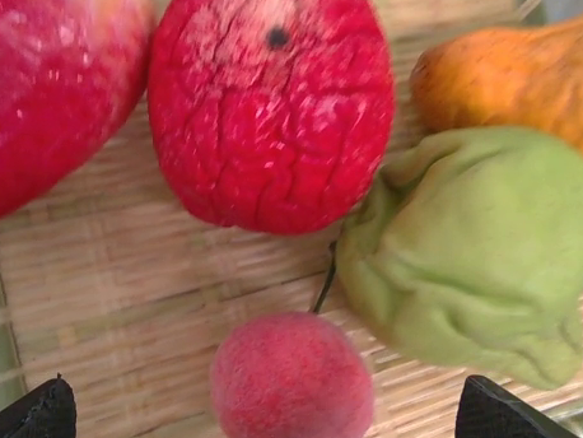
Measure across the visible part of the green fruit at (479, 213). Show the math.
Actual size ≈ 6.1 cm
Endpoints: (445, 365), (499, 128)
Size in the image = √((499 - 445)² + (365 - 128)²) = 243 px
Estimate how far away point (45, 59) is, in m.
0.10
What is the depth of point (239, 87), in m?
0.10
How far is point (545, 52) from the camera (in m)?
0.14
